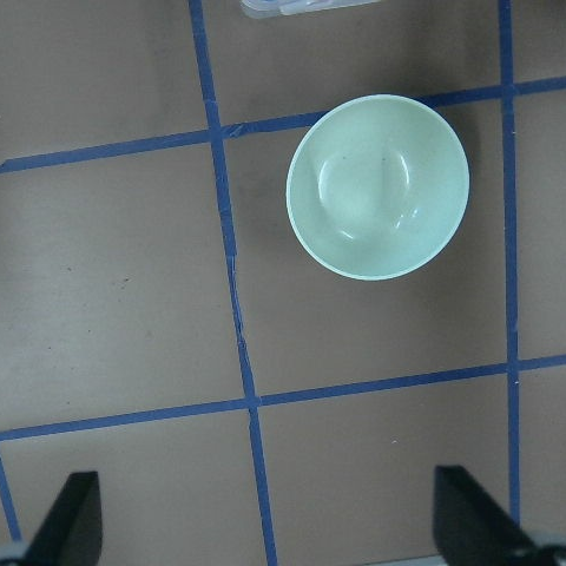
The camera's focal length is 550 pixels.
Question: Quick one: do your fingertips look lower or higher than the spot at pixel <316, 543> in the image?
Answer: The fingertips are higher in the image.

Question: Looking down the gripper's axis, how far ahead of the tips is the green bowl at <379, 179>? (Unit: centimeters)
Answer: Roughly 30.9 centimetres ahead of the tips.

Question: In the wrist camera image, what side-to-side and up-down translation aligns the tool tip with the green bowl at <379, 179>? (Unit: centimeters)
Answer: Move 11.6 centimetres right and 11.0 centimetres up.

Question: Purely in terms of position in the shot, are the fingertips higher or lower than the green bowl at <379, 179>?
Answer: In the shot, the fingertips appear lower than the green bowl at <379, 179>.

